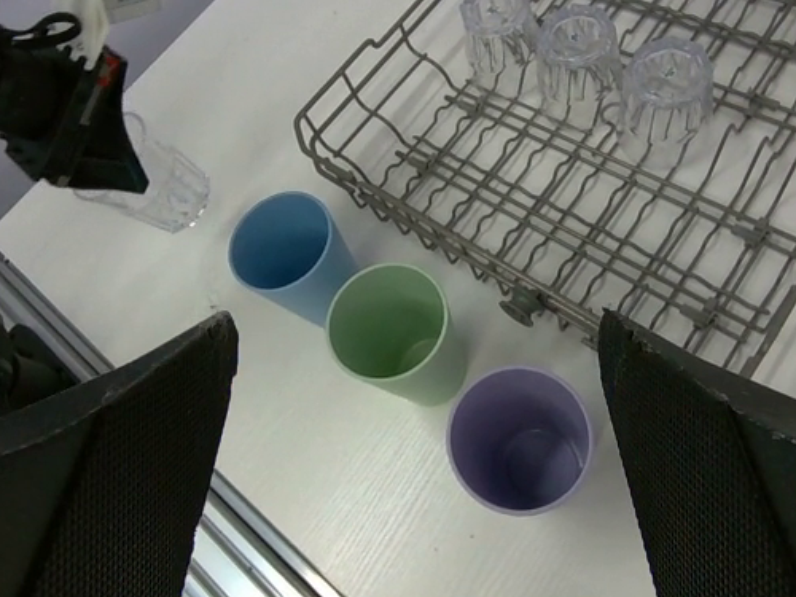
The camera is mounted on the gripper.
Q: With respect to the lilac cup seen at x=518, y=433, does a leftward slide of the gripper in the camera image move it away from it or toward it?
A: away from it
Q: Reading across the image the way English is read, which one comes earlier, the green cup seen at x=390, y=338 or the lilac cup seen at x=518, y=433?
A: the green cup
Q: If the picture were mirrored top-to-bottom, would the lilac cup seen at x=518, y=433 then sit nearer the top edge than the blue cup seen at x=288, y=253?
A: yes
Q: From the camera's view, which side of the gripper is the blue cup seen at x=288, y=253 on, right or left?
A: left
